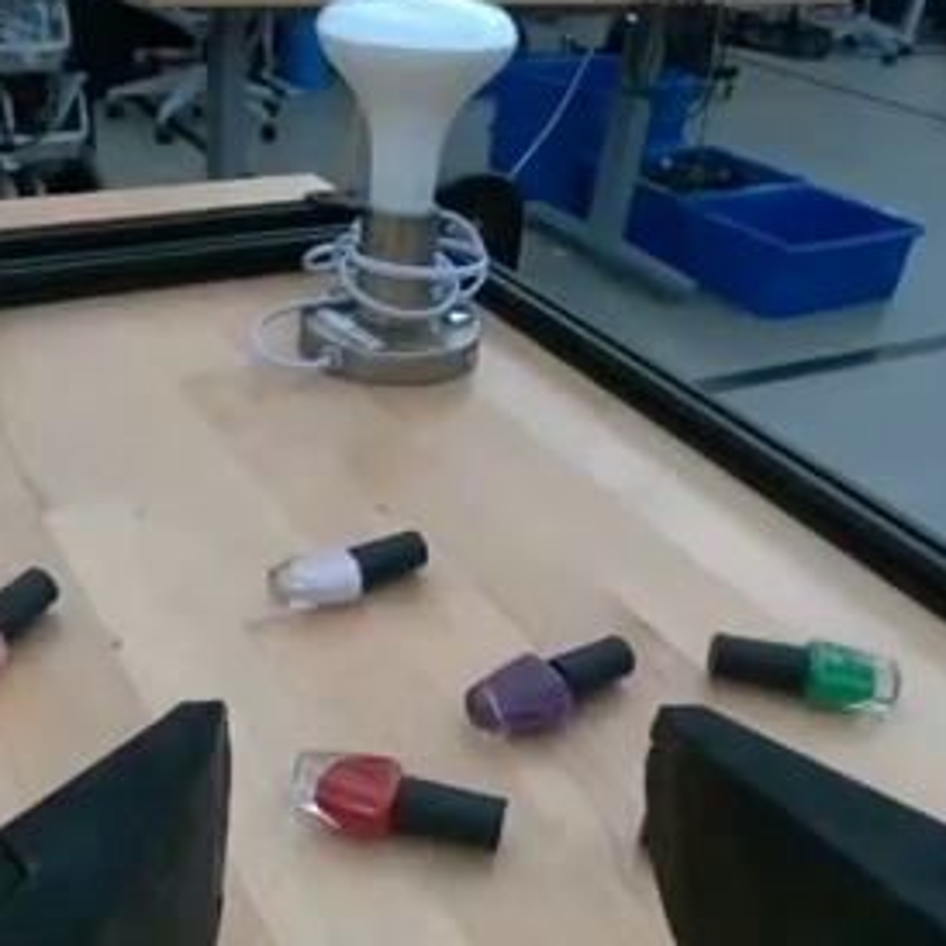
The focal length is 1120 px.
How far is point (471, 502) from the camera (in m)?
0.48
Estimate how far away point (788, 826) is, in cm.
7.8
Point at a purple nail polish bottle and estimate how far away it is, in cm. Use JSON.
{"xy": [519, 702], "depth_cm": 35.8}
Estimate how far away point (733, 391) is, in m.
2.51
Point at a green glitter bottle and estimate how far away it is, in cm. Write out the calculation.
Pixel: (826, 671)
Endpoints: (707, 667), (900, 682)
Size in the image = √((900 − 707)² + (682 − 667)²) = 194 px
Real size ≈ 6.4 cm
Depth = focal length × real size / size in the image = 1120 × 6.4 / 194 = 36.9 cm
